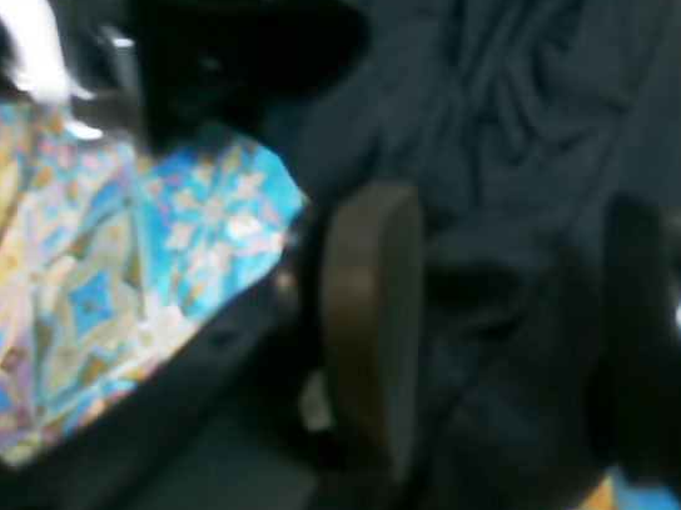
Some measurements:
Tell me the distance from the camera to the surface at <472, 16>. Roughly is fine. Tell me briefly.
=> It's roughly 0.24 m from the lens.
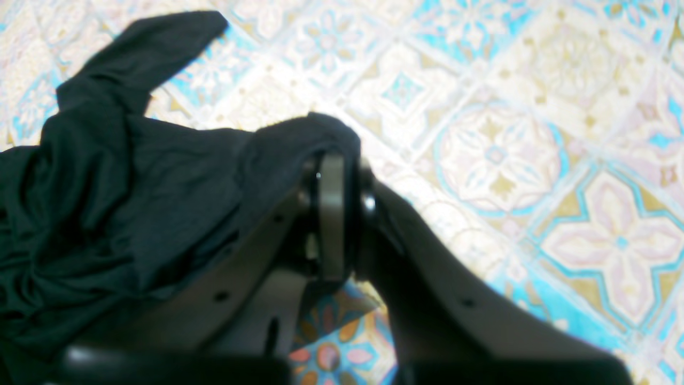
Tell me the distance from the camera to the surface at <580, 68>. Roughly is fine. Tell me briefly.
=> It's roughly 0.21 m from the lens.
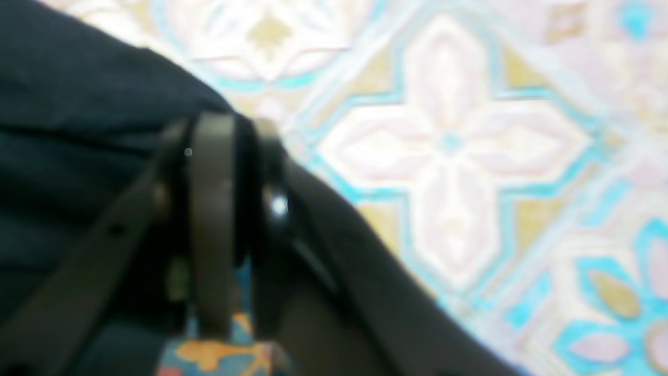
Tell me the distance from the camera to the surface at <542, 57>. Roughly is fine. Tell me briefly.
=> It's roughly 0.19 m from the lens.
